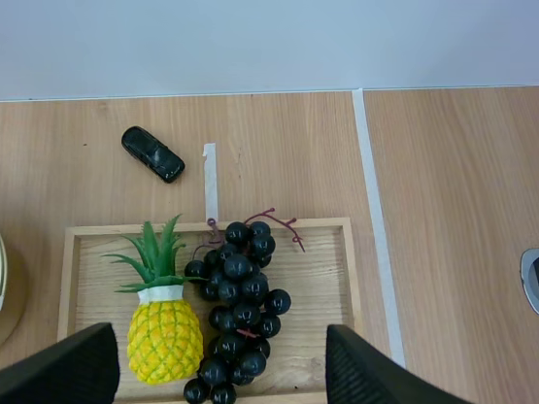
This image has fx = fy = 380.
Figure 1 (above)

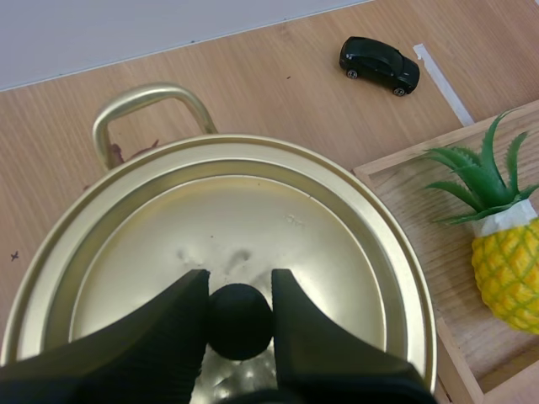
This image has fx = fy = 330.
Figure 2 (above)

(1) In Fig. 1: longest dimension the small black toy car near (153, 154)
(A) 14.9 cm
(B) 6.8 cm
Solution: (B) 6.8 cm
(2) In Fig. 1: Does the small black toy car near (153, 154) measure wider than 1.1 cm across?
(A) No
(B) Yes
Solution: (B) Yes
